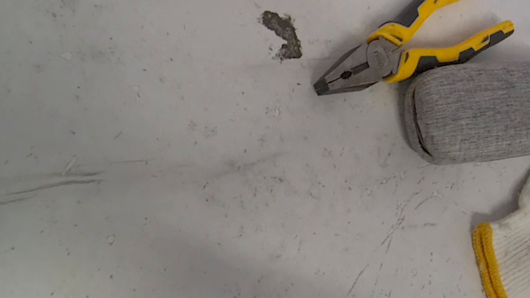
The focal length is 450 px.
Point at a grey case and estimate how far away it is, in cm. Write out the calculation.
Location: (481, 110)
Edge pixels: (489, 63), (503, 157)
Size in pixels = √((503 − 489)² + (157 − 63)²) = 95 px
Physical size ≈ 5.7 cm
Depth = focal length × physical size ÷ size in pixels = 450 × 5.7 ÷ 95 = 27.0 cm
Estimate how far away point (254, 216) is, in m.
0.243
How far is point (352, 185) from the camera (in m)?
0.272
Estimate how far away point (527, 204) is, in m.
0.320
